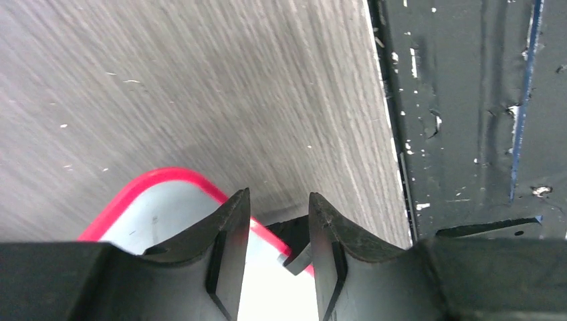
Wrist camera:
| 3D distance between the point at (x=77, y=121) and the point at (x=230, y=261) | 131 mm |
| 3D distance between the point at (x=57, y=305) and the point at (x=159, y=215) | 100 mm |
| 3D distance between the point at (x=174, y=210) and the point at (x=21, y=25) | 108 mm |
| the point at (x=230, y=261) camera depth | 94 mm |
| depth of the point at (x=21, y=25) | 129 mm |
